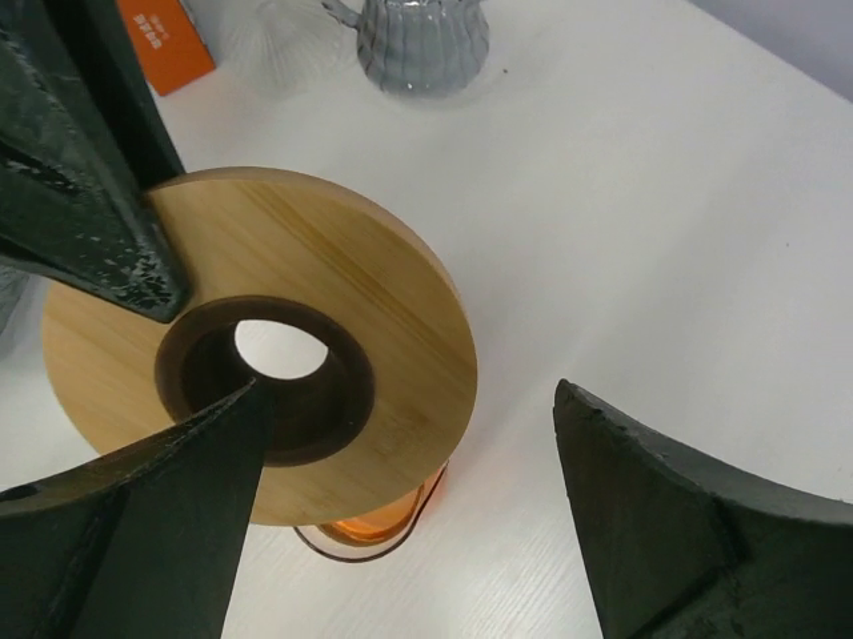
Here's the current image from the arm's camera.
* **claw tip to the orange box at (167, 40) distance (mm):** 402
